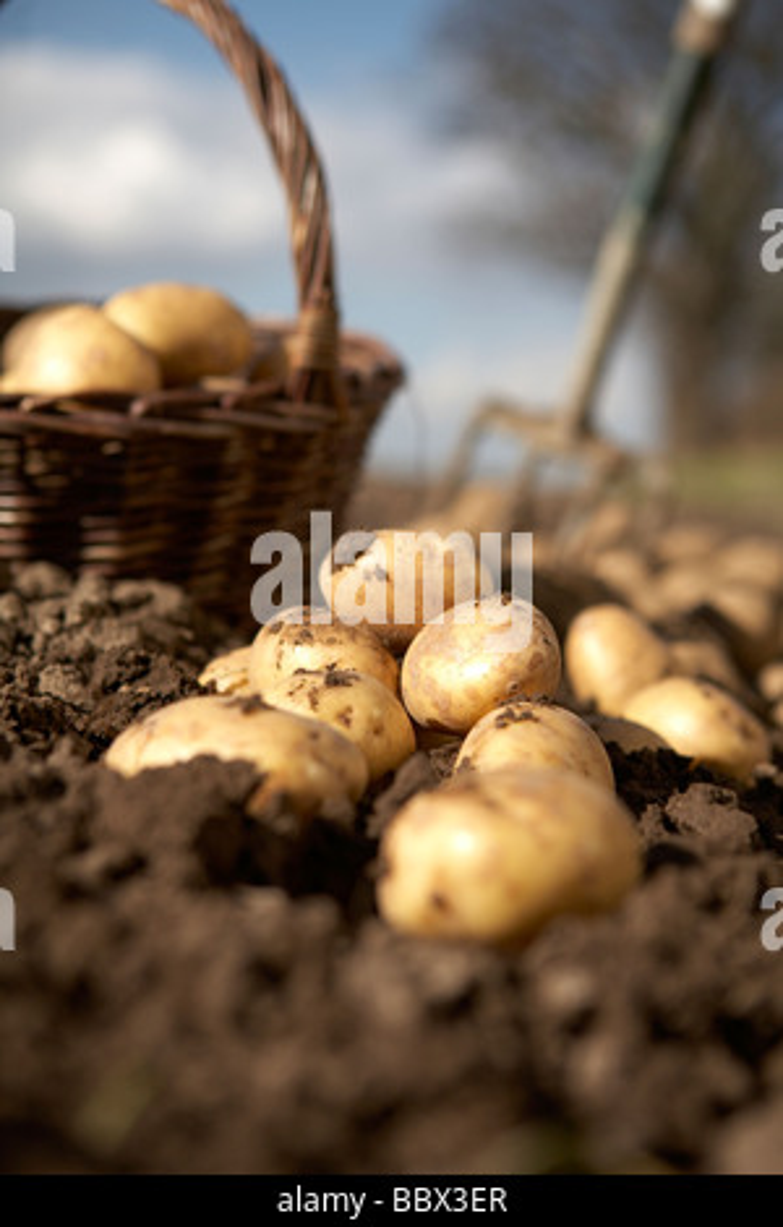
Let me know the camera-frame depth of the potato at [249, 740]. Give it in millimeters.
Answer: It's roughly 629 millimeters from the lens.
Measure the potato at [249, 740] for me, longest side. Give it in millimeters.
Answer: It's 88 millimeters long.
